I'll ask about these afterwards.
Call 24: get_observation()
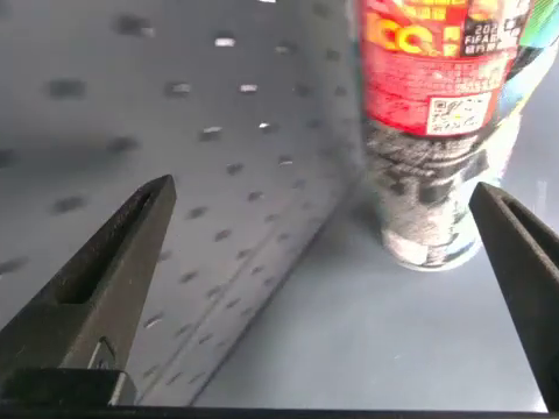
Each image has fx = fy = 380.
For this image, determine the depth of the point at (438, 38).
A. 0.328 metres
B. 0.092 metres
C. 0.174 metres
B
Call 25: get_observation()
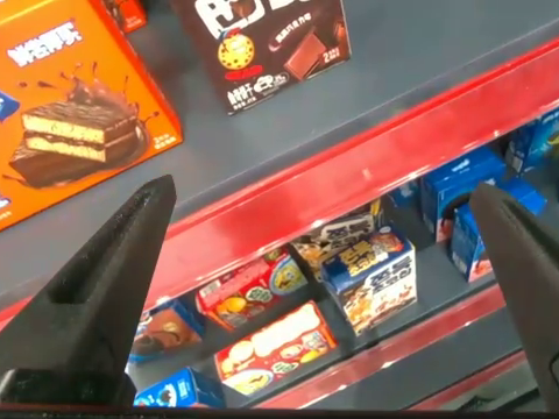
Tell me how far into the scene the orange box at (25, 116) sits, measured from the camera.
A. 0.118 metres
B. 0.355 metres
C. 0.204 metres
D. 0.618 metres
C
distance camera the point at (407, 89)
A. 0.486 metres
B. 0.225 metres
B
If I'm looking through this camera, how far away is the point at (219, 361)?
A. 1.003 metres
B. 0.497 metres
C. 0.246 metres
B
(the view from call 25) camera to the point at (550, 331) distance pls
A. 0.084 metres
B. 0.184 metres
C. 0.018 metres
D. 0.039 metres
A
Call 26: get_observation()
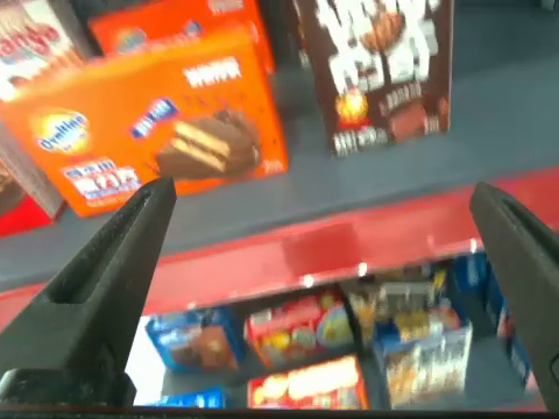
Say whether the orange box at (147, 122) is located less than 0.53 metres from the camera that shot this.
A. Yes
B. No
A
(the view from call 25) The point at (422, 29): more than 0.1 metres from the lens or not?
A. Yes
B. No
A
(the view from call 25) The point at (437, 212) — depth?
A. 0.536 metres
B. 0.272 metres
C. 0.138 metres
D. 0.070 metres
A
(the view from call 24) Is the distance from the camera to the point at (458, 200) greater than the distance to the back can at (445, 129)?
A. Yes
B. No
A
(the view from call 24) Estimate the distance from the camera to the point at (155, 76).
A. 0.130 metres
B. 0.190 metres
A
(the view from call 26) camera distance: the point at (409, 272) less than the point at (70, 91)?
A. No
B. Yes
A
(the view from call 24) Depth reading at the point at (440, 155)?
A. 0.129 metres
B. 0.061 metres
A
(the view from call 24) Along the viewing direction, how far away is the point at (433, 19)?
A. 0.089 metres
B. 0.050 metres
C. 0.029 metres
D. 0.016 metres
A
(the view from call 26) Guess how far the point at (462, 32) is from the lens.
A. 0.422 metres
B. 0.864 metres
A
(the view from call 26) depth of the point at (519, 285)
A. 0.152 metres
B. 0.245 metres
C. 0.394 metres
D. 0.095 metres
D
